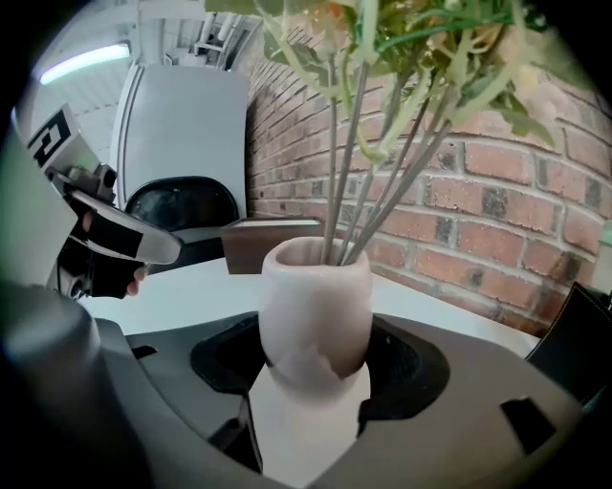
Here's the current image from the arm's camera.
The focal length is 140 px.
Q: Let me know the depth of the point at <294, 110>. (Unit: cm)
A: 36.1 cm
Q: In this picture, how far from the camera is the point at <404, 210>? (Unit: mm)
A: 220 mm
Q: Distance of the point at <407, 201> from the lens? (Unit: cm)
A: 21.2 cm
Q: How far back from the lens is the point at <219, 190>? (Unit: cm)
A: 48.8 cm
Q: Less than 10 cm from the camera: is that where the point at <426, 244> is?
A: nope
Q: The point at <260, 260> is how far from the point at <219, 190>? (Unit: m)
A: 0.414 m
